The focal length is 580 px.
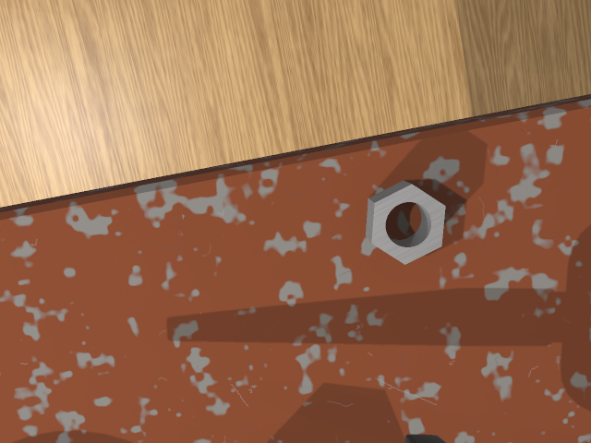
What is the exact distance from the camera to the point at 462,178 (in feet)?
0.544

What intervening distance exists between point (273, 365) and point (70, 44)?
0.954 m

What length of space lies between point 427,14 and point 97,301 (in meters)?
0.957

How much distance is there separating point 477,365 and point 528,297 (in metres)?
0.025

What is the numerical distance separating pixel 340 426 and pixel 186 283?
64mm

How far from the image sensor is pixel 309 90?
3.313ft

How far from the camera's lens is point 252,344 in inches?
6.74

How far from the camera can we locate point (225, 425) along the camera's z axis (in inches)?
6.89

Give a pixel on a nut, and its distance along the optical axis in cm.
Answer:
(425, 232), 16.1 cm

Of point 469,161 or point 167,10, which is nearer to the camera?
point 469,161

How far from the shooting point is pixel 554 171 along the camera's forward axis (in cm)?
16.7

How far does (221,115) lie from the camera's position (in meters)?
1.009

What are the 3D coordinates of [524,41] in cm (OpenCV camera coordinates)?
(39.8, -31.4, 101.4)

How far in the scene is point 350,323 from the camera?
0.171 metres

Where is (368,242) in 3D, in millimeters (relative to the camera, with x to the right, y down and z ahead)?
(21, 6, 168)

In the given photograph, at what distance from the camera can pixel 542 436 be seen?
0.181 metres

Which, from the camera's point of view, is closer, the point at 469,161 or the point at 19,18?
the point at 469,161
